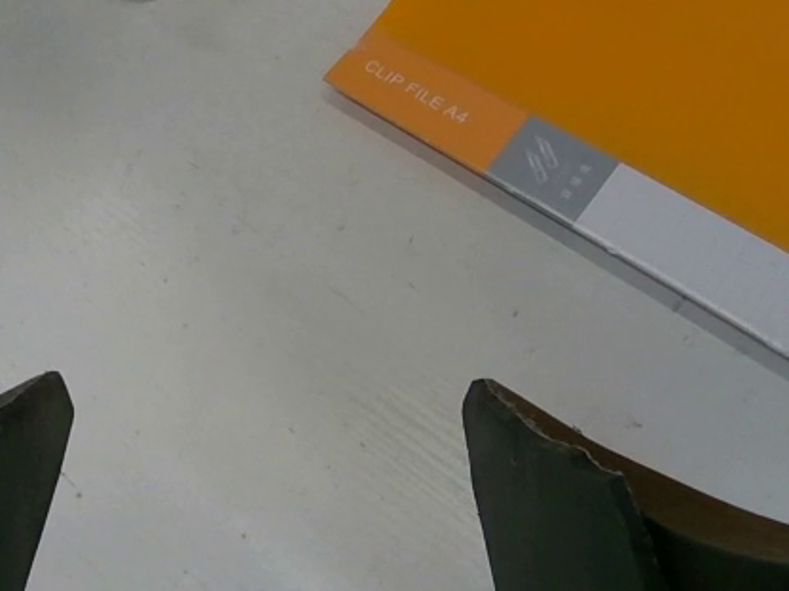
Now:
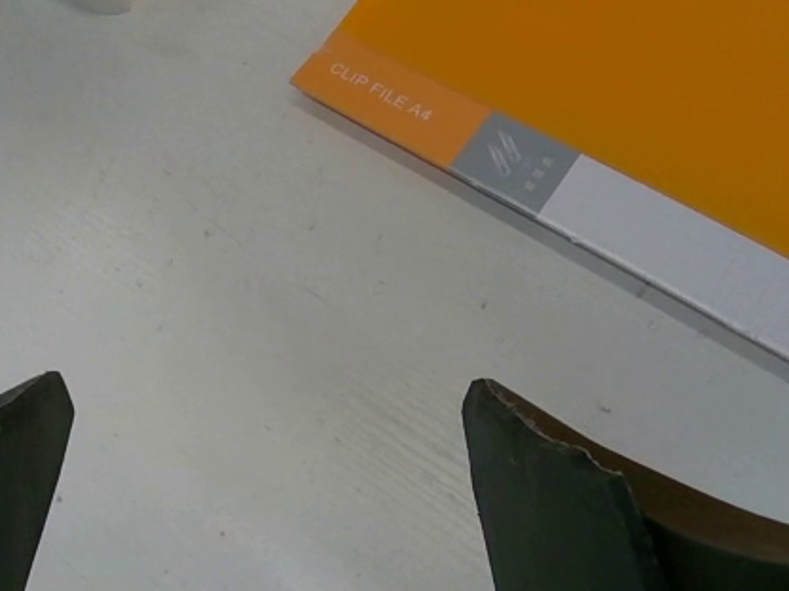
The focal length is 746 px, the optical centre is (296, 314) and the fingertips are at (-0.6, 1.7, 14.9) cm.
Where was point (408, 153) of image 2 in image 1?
[442, 156]
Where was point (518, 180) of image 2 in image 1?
[555, 188]
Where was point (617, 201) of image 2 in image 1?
[656, 212]
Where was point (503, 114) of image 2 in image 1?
[541, 119]
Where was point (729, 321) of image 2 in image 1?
[767, 338]
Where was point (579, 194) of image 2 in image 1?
[617, 203]
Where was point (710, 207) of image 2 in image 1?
[751, 221]
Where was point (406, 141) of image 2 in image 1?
[442, 143]
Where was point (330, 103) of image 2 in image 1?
[365, 101]
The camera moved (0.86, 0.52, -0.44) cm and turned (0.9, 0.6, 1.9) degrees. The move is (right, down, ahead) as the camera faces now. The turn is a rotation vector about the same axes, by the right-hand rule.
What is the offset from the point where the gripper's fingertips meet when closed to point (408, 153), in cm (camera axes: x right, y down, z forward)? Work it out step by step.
Match in image 1: (442, 156)
Lens distortion: small, but the shift is too small to rely on once the turn is undone
Depth by eye ≈ 33.4 cm
Right of the camera = (x - centre x) * depth / focal length = (408 - 296) * 33.4 / 746 = 5.0 cm
Down from the camera = (y - centre y) * depth / focal length = (153 - 314) * 33.4 / 746 = -7.2 cm
Offset = (right, down, depth) - fingertips = (5.0, -7.2, 33.4) - (-0.6, 1.7, 14.9) = (5.6, -8.9, 18.5) cm
Between the fingers? no
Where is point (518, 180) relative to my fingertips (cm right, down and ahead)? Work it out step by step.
Match in image 1: (555, 188)
Lens distortion: small
With the camera's turn undone = (555, 188) rotated by (-0.9, -0.6, -1.9) degrees = (542, 192)
Disparity in x = 542 - 518 = 24 px
Pixels from centre = 542 - 296 = 246 px
Depth = (focal length * move right - pixels from centre * move ahead) / disparity = (746 * 0.86 - 246 * (-0.44)) / 24 = (641.56 - (-108.24)) / 24 = 749.8 / 24 = 31.2 cm
Right of the camera = (x - centre x) * depth / focal length = (518 - 296) * 31.2 / 746 = 9.3 cm
Down from the camera = (y - centre y) * depth / focal length = (180 - 314) * 31.2 / 746 = -5.6 cm
Offset = (right, down, depth) - fingertips = (9.3, -5.6, 31.2) - (-0.6, 1.7, 14.9) = (9.9, -7.3, 16.3) cm
Between the fingers? no
